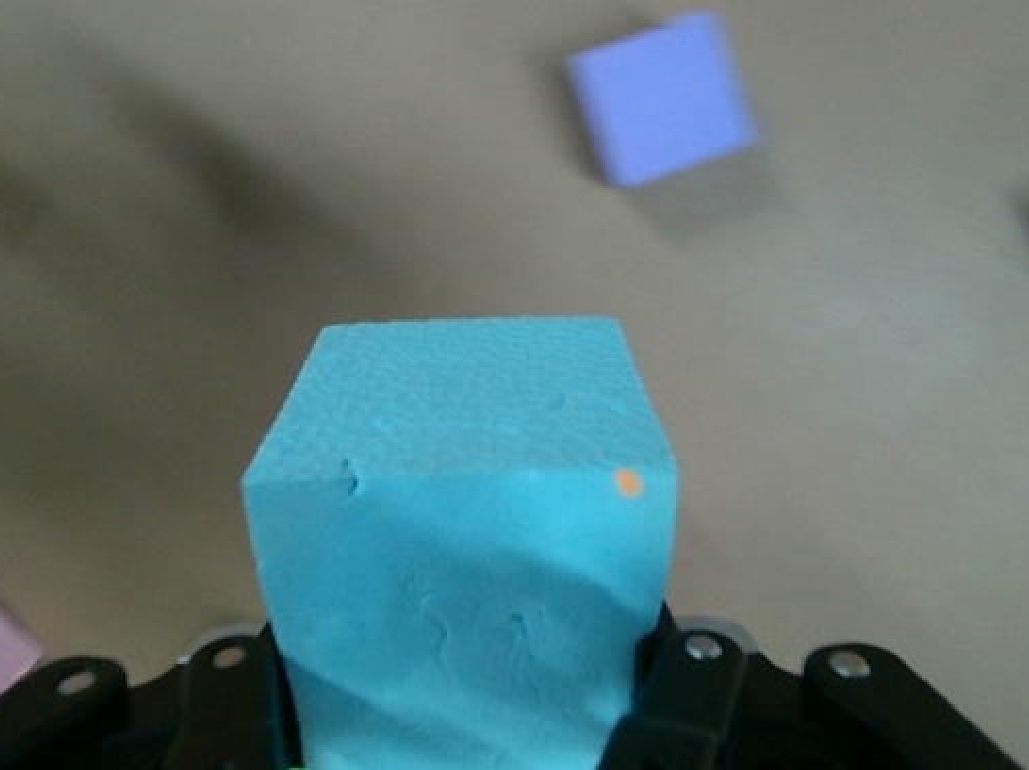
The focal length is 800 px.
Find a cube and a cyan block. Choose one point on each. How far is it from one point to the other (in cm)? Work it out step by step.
Cube: at (663, 99), depth ≈ 33.8 cm
Cyan block: at (462, 482), depth ≈ 10.8 cm
Offset in the image plane ≈ 12.3 cm
Depth offset = 33.8 − 10.8 = 23.0 cm
Total distance = √(offset in the image plane² + depth offset²) = √(12.3² + 23.0²) = 26.1 cm
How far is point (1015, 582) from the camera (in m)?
0.40
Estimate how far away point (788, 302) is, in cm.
40.0
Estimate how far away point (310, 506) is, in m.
0.11
